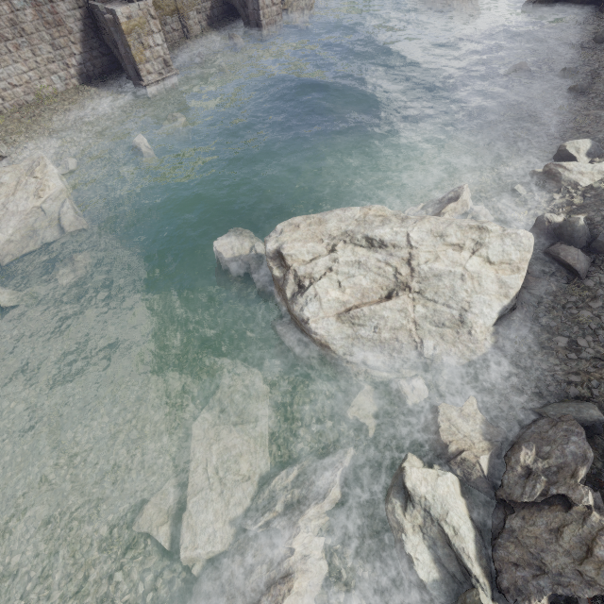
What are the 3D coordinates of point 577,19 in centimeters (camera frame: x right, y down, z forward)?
(1611, -1655, 1769)

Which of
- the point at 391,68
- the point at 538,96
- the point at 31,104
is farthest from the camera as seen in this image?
the point at 391,68

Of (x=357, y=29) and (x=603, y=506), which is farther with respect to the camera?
(x=357, y=29)

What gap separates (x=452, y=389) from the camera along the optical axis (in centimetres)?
779

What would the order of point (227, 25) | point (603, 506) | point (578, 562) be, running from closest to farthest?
1. point (578, 562)
2. point (603, 506)
3. point (227, 25)

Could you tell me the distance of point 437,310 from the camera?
7.82 meters

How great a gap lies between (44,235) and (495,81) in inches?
910

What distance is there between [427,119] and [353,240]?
1274cm

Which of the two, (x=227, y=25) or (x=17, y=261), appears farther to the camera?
(x=227, y=25)

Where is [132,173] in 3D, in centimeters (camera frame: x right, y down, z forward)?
(-821, -625, 1464)

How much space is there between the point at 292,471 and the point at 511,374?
5.94 m

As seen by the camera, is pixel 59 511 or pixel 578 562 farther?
pixel 59 511

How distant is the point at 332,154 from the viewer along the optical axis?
15.5 meters

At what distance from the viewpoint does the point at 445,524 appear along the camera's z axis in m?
5.69

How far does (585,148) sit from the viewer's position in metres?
10.5

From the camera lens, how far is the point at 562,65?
15164mm

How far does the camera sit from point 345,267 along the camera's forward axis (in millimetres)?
7785

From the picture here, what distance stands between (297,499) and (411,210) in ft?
31.9

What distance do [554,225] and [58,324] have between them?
16729 mm

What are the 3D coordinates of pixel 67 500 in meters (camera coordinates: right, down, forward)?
(-6.21, 5.26, 7.99)

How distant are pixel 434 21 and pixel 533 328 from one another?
25072 millimetres

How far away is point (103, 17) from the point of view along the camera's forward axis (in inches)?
606

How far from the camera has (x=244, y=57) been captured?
1997 cm
